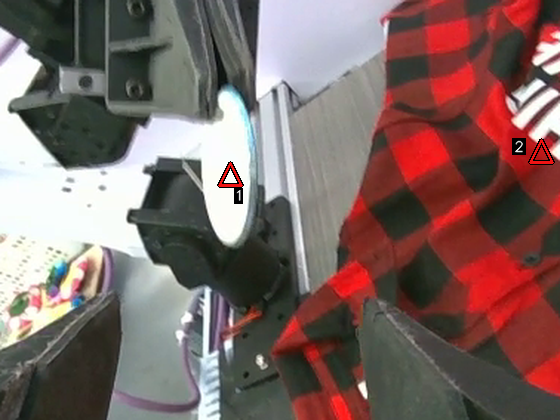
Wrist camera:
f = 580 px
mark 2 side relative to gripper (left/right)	Right
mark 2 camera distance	400 mm
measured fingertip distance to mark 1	36 mm
